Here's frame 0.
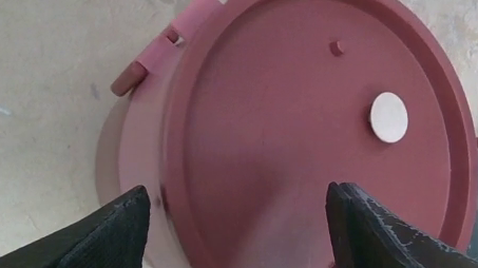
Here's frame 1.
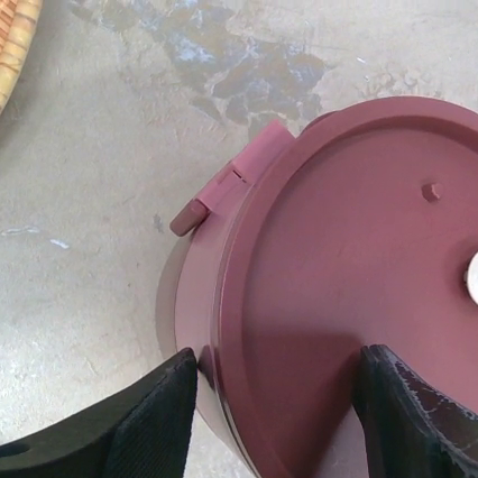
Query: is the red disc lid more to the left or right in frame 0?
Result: right
